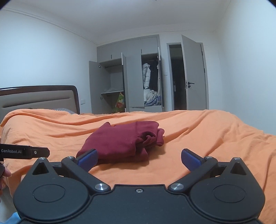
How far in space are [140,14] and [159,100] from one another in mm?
2057

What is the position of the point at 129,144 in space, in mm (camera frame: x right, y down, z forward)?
(-29, 65, 316)

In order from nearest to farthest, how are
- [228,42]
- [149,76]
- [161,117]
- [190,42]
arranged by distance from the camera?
[161,117]
[228,42]
[190,42]
[149,76]

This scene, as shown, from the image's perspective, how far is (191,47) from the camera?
7.354 ft

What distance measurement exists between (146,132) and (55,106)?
1.949m

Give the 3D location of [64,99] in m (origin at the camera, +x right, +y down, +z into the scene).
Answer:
(-1.306, -0.328, 1.920)

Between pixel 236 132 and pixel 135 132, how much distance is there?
417mm

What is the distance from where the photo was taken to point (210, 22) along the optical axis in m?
2.073

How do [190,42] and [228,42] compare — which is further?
[190,42]

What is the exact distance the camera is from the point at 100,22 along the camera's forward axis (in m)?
2.269

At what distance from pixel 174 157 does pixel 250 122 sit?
1.897 meters

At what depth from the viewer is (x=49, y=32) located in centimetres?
157.4

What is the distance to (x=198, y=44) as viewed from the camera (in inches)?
94.29

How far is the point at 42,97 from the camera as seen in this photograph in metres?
1.491

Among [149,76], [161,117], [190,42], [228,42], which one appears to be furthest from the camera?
[149,76]

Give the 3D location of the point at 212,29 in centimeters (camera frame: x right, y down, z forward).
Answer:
(175.6, -216.3, 222.3)

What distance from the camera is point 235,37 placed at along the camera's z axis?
4.501 feet

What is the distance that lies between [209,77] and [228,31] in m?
1.233

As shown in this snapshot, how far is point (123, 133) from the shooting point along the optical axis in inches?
16.45

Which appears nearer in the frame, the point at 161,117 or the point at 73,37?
the point at 161,117

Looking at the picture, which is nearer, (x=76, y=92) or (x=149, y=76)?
(x=76, y=92)

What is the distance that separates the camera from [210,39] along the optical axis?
2.325 metres

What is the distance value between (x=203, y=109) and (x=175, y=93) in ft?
2.763
